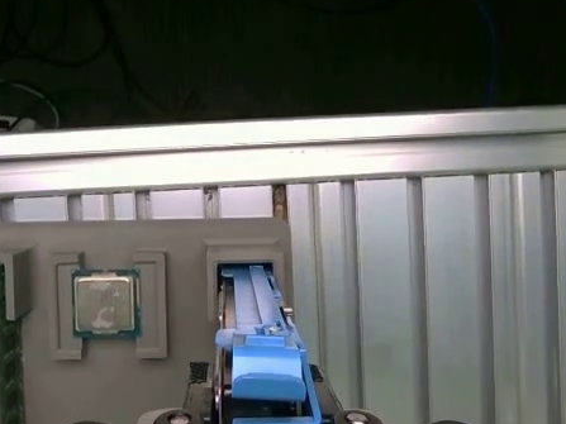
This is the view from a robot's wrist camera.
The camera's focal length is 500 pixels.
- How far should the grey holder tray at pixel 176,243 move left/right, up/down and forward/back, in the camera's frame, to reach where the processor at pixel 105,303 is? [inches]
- left: 1.5 inches, then down: 1.2 inches, then back: 0.5 inches
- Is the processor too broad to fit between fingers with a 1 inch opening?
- yes
